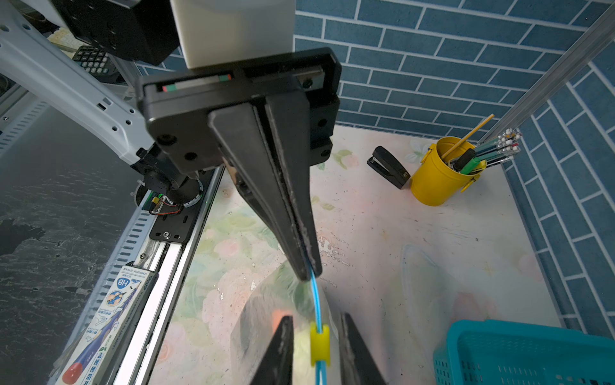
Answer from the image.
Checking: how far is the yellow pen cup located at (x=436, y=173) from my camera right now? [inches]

17.3 inches

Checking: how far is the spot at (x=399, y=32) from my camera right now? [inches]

17.8 inches

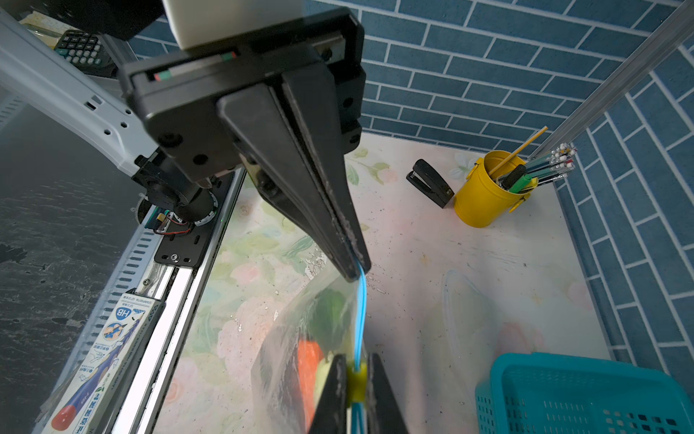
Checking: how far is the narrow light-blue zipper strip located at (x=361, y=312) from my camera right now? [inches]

3.5 inches

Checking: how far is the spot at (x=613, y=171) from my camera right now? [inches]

19.4 inches

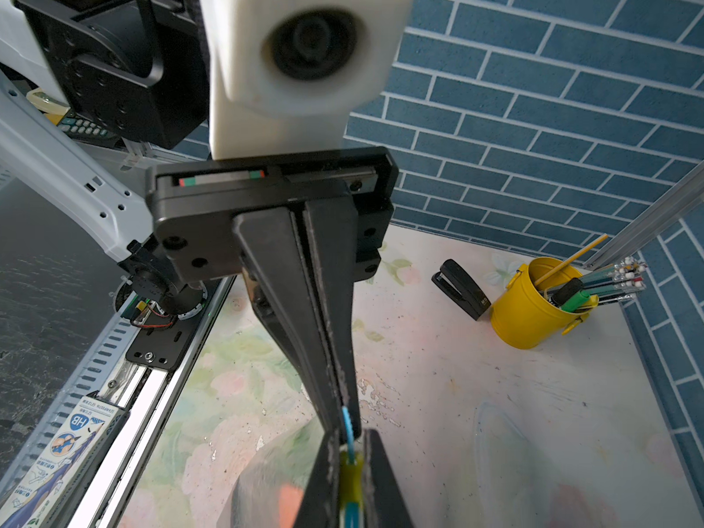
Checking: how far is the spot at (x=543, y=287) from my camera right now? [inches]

18.9 inches

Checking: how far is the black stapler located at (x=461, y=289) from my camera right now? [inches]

20.1 inches

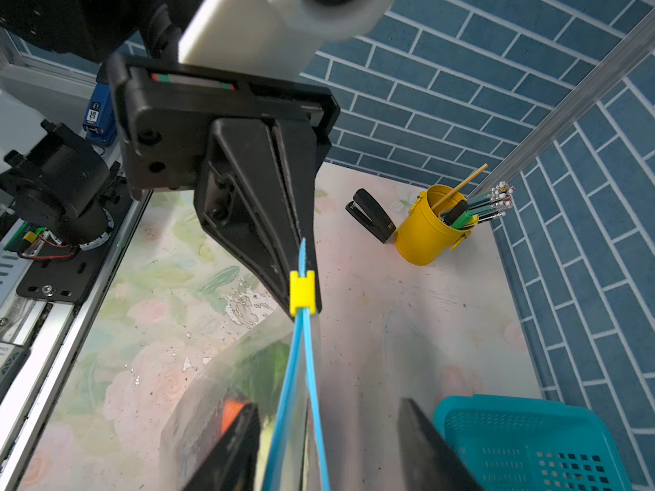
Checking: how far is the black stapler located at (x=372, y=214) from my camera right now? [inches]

20.8 inches

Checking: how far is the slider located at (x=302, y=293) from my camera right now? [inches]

3.9 inches

